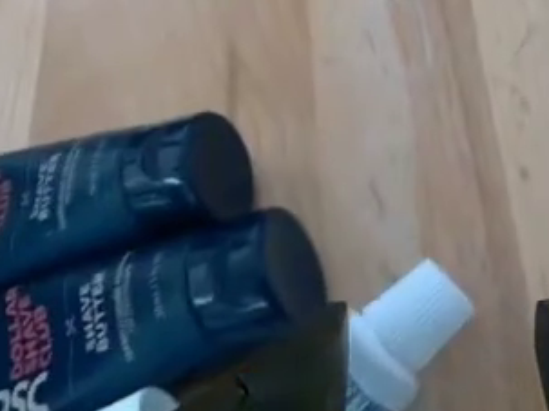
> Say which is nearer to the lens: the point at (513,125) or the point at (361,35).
Looks like the point at (513,125).
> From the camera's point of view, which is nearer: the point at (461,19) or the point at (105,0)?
the point at (461,19)
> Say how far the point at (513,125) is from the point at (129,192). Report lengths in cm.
The distance is about 9.3 centimetres.
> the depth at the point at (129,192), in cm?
14.5 centimetres or so.
